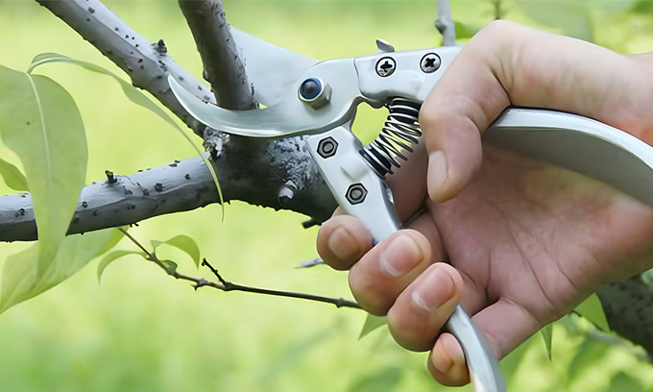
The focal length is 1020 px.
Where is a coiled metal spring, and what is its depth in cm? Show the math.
Position in the image: (395, 136)
Endpoints: (376, 172), (413, 101)
Apparent size = sqrt((413 - 376)^2 + (172 - 101)^2) = 80 px
Actual size: about 2.8 cm
Depth = focal length * actual size / apparent size = 1020 * 2.8 / 80 = 35.7 cm
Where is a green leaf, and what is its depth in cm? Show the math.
Position in the image: (132, 97)
Endpoints: (41, 53), (224, 203)
Apparent size = sqrt((224 - 41)^2 + (203 - 53)^2) = 237 px
Actual size: about 7.1 cm
Depth = focal length * actual size / apparent size = 1020 * 7.1 / 237 = 30.6 cm
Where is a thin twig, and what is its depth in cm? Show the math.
Position in the image: (231, 284)
Endpoints: (118, 229), (358, 307)
Apparent size = sqrt((358 - 118)^2 + (307 - 229)^2) = 252 px
Actual size: about 10.7 cm
Depth = focal length * actual size / apparent size = 1020 * 10.7 / 252 = 43.3 cm
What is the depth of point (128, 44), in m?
0.387
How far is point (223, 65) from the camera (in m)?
0.366
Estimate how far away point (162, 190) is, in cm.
38.9
